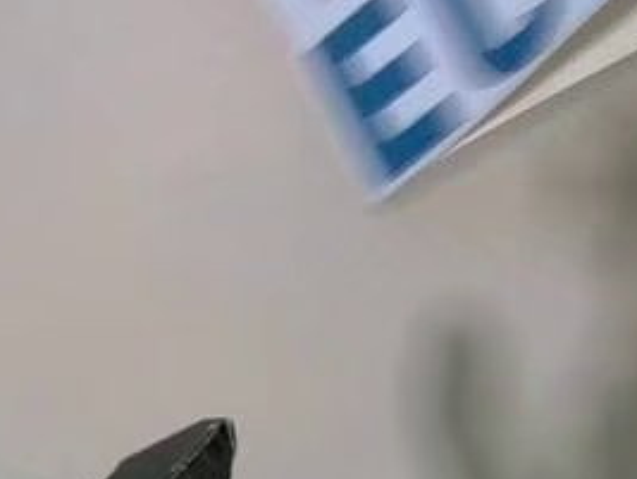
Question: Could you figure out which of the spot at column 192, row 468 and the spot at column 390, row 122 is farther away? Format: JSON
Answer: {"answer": "spot at column 390, row 122"}

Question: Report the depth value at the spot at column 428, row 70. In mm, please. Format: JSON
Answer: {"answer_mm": 195}

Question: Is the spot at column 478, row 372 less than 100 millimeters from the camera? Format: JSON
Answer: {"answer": false}

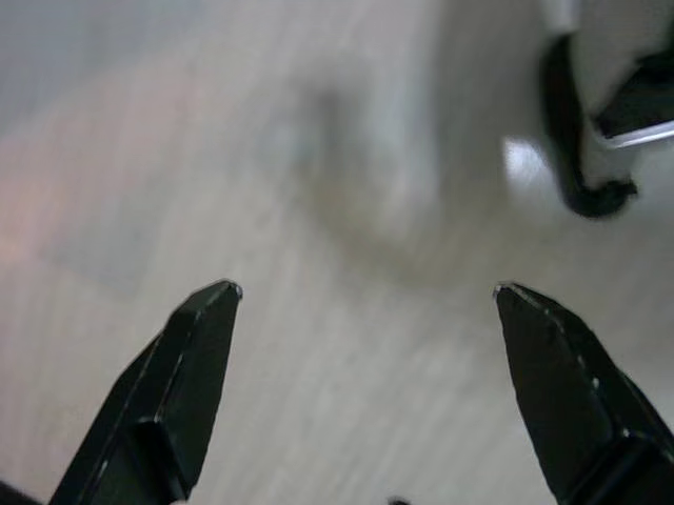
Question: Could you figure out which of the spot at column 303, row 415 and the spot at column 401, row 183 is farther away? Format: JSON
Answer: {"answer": "spot at column 303, row 415"}

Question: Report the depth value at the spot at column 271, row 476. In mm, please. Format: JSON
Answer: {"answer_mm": 603}

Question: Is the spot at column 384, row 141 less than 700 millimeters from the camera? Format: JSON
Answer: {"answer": true}

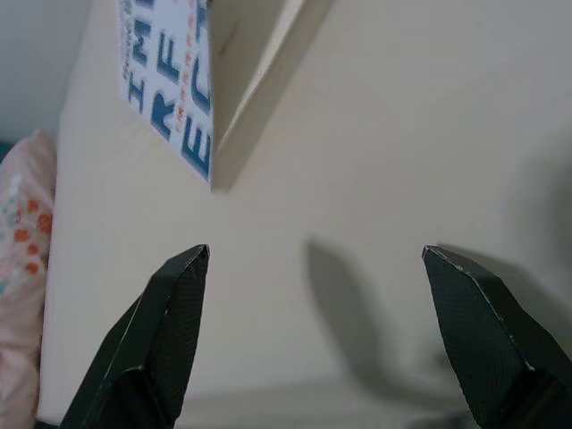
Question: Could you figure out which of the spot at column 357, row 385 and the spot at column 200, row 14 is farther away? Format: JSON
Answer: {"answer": "spot at column 200, row 14"}

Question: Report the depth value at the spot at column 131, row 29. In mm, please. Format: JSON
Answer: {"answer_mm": 276}

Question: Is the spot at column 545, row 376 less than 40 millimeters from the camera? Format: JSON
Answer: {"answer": false}

